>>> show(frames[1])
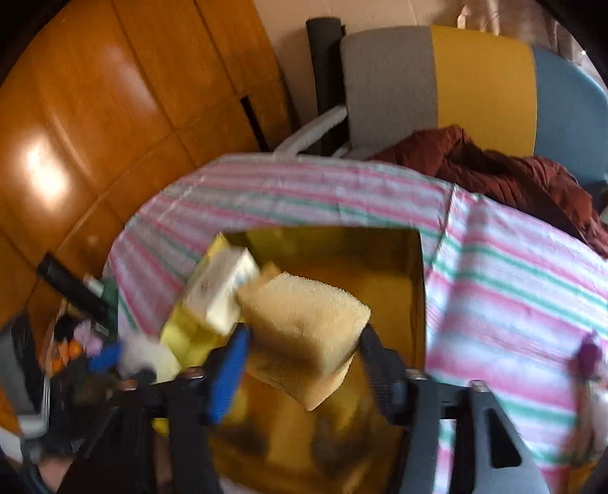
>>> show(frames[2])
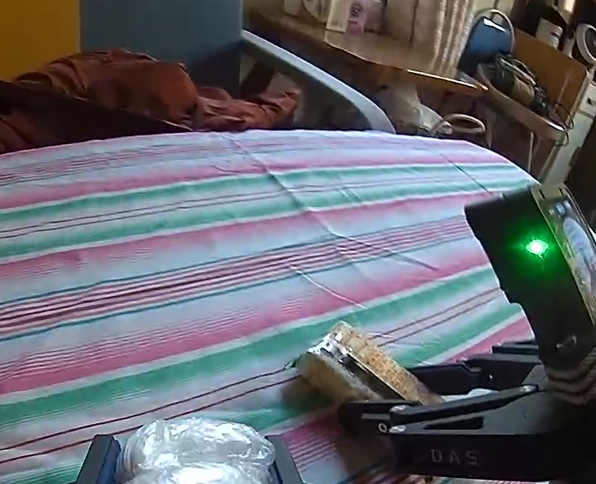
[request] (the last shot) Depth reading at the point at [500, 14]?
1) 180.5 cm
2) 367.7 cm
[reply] 1
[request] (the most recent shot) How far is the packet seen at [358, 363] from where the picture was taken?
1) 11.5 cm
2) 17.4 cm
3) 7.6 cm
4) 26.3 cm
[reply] 4
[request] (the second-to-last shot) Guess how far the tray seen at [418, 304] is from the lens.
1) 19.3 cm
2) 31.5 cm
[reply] 1
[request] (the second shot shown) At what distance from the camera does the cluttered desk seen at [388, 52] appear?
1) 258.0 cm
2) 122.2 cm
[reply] 2
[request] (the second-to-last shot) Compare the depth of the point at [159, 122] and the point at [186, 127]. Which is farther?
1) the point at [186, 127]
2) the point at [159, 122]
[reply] 1
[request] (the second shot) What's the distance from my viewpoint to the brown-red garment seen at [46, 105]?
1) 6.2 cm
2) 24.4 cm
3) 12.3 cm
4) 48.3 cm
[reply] 4
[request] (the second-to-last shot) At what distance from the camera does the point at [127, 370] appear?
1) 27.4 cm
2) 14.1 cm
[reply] 2
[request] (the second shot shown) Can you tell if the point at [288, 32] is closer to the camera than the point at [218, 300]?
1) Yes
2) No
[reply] 2
